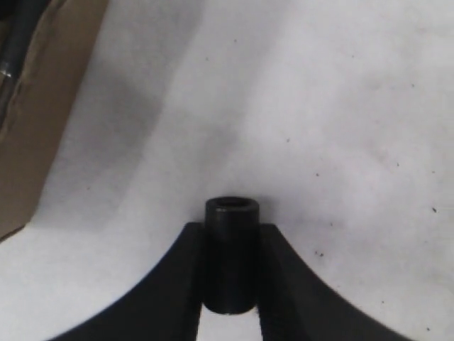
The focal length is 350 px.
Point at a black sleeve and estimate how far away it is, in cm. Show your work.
Position in the image: (231, 263)
Endpoints: (231, 196), (231, 314)
Apparent span = 314 - 196 = 118 px
Actual span ≈ 3.6 cm
Depth = focal length × actual span / apparent span = 350 × 3.6 / 118 = 10.7 cm
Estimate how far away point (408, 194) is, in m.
0.123
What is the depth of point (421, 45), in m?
0.117
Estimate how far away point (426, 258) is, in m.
0.126
